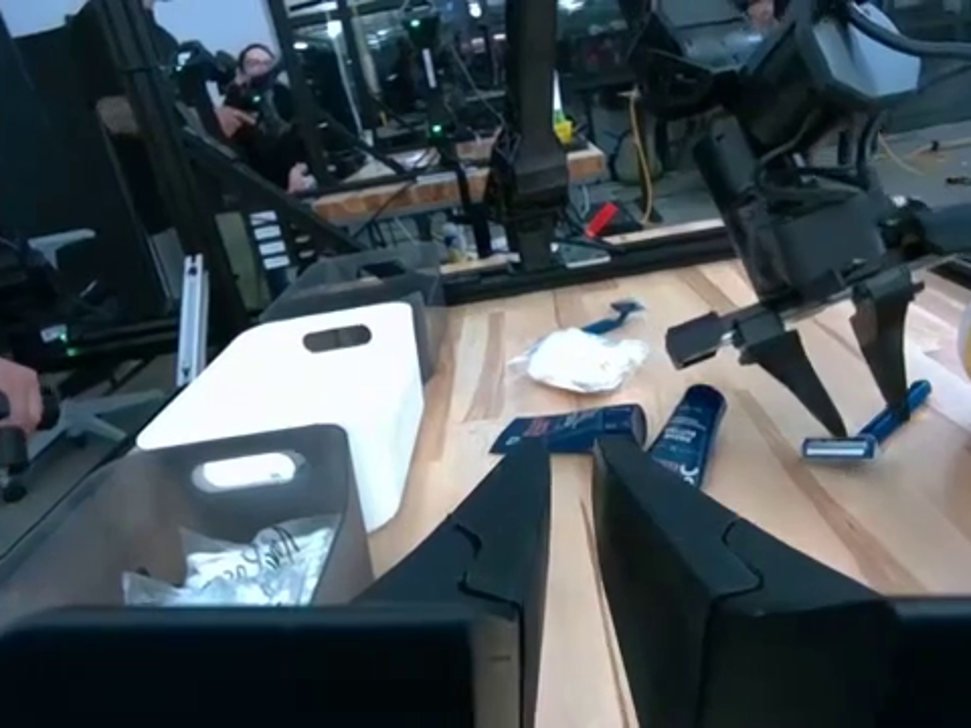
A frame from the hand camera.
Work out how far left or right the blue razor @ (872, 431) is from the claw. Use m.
0.196 to the right
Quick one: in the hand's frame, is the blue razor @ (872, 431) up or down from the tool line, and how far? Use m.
0.117 down
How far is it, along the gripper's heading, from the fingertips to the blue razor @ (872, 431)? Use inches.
10.0
